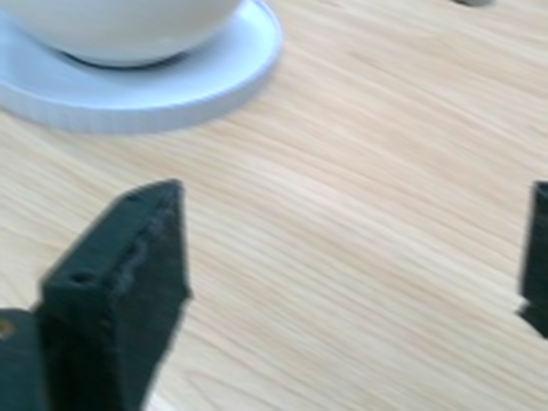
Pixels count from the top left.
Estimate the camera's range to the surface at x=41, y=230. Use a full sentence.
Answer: The photo places the surface at x=41, y=230 at a depth of 21.4 centimeters.
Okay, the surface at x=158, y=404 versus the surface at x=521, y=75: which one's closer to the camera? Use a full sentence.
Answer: Weighing the surface at x=158, y=404 against the surface at x=521, y=75 for camera distance, the nearer is the surface at x=158, y=404.
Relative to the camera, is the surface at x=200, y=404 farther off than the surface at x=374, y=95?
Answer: no
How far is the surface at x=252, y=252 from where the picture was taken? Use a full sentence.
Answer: The surface at x=252, y=252 sits 21.7 centimeters from the camera.
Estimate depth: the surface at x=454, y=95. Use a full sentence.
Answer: From the viewpoint of this photo, the surface at x=454, y=95 is 31.3 centimeters away.
